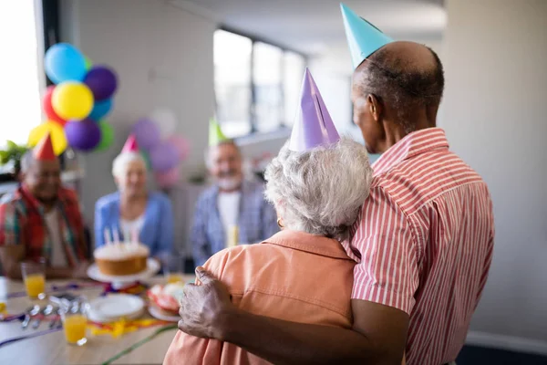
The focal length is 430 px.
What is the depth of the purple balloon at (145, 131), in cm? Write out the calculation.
Opposite edges: (147, 118), (147, 149)
True span ≈ 28.5 cm
Span in the image = 149 - 118 = 31 px
Distance = focal length * true span / span in the image = 430 * 28.5 / 31 = 395.3 cm
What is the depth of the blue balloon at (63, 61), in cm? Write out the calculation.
Opposite edges: (44, 63), (86, 63)
True span ≈ 27.1 cm
Span in the image = 86 - 44 = 42 px
Distance = focal length * true span / span in the image = 430 * 27.1 / 42 = 277.5 cm
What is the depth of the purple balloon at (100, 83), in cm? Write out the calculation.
Opposite edges: (100, 65), (100, 101)
True span ≈ 24.6 cm
Span in the image = 101 - 65 = 36 px
Distance = focal length * true span / span in the image = 430 * 24.6 / 36 = 293.8 cm
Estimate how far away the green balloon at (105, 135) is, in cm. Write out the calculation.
Opposite edges: (105, 119), (103, 150)
True span ≈ 22.2 cm
Span in the image = sqrt((105 - 103)^2 + (150 - 119)^2) = 31 px
Distance = focal length * true span / span in the image = 430 * 22.2 / 31 = 307.9 cm
